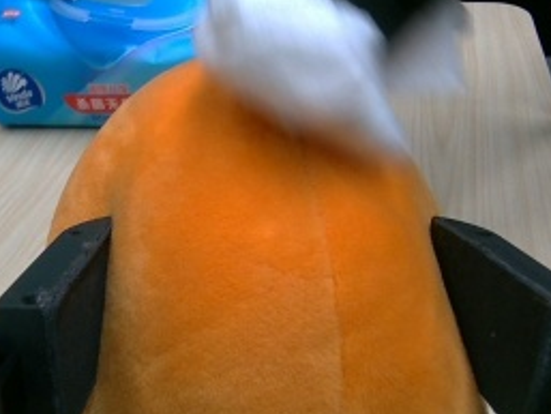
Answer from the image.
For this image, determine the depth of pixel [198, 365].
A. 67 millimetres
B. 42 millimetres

A

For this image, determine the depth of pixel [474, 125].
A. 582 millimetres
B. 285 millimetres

B

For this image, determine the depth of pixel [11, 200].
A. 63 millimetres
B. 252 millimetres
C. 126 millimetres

B

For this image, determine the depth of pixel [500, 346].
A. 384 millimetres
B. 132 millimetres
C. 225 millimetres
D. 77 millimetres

D

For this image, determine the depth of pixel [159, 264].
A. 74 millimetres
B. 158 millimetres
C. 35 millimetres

A

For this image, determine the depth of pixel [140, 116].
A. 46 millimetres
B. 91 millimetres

B

